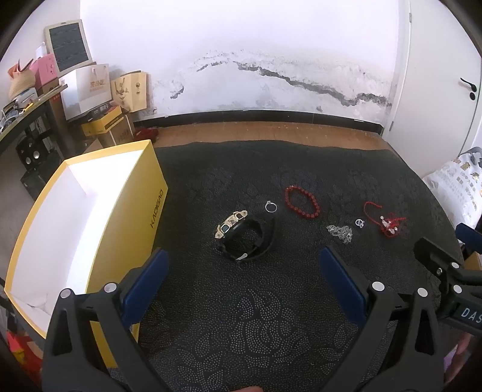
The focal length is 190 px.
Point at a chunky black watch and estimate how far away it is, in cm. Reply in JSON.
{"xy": [240, 221], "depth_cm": 23.3}
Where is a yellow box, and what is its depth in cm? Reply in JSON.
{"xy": [89, 228], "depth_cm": 26.2}
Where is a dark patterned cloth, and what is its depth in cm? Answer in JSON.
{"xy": [223, 324], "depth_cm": 17.5}
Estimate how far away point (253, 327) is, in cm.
17.2
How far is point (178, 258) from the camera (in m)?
0.235
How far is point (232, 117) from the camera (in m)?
1.491
